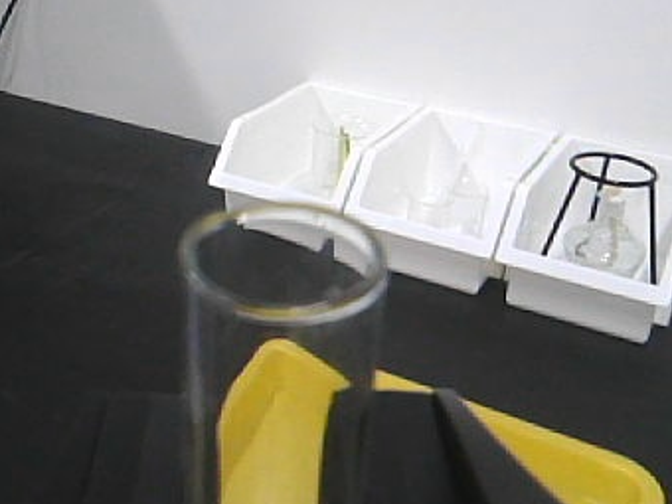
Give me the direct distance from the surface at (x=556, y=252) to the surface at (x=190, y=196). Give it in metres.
about 0.433 m
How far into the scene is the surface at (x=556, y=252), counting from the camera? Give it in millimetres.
about 1029 mm
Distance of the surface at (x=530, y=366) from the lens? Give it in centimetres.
about 90.1 cm
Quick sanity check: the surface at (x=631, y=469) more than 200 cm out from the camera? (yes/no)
no
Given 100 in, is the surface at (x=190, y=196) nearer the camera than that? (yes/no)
yes
